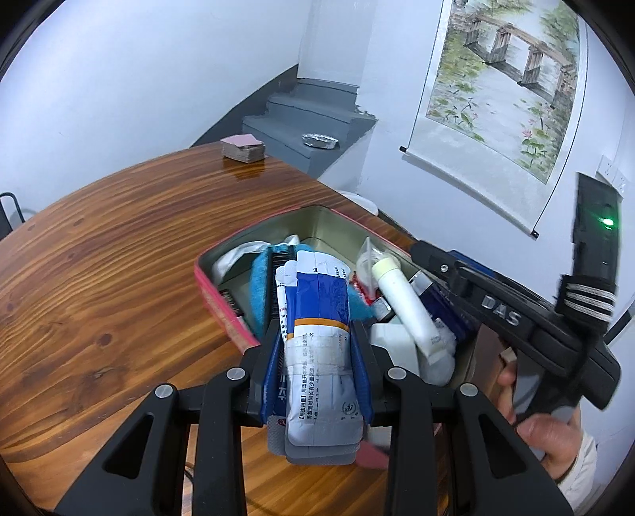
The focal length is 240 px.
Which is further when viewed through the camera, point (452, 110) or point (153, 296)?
point (452, 110)

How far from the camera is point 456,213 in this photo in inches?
40.75

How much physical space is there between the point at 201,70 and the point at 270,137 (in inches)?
29.67

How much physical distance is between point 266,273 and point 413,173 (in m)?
1.21

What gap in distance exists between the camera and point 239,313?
0.687ft

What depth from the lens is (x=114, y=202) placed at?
35.7 centimetres

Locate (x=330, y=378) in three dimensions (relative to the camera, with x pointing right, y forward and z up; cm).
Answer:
(0.7, 8.6, -4.3)

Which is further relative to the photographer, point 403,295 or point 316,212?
point 316,212

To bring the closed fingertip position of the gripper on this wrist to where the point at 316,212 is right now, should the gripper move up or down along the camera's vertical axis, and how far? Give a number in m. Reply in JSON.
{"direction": "up", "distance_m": 0.100}

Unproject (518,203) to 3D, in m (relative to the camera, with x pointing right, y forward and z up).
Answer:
(0.872, 0.737, 0.264)

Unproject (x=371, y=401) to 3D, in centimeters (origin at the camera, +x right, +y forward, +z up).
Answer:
(1.8, 6.6, -4.3)

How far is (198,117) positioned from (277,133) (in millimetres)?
656

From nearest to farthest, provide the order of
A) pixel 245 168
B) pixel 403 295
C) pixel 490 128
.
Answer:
pixel 403 295 < pixel 245 168 < pixel 490 128

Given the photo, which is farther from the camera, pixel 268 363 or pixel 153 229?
pixel 153 229

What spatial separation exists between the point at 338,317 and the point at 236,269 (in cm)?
18.0

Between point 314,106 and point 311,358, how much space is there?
5.412 feet

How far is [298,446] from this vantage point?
0.242ft

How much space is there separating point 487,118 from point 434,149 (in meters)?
0.33

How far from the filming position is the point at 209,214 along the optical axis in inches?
14.08

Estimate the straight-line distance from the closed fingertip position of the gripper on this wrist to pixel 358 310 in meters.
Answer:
0.07

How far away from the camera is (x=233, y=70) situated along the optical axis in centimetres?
127.2

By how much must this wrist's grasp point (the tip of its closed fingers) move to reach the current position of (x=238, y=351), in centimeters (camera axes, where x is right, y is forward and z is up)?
(-6.9, 7.9, -4.6)

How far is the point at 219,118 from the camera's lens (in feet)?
4.87

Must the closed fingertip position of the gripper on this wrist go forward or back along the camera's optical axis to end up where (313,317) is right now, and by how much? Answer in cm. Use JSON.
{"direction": "back", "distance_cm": 3.0}

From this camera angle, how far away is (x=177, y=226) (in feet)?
1.07

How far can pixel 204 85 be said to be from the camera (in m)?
1.24

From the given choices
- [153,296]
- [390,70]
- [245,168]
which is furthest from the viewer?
[390,70]
